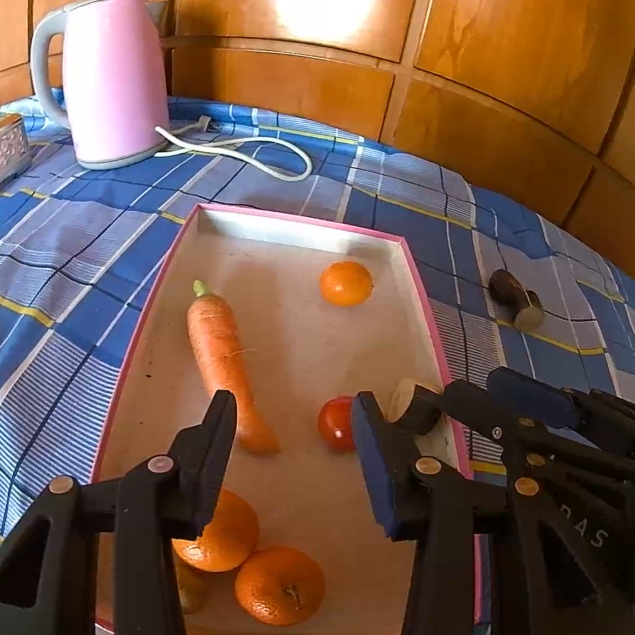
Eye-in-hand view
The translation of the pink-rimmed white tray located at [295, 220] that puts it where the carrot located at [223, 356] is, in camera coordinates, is 40 mm to the left, 101 mm down and 103 mm back.
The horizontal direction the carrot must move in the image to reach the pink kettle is left.
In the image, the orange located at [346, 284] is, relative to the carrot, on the right.
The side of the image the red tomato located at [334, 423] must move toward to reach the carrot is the left.
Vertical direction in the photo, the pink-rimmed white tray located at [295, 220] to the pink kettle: up.
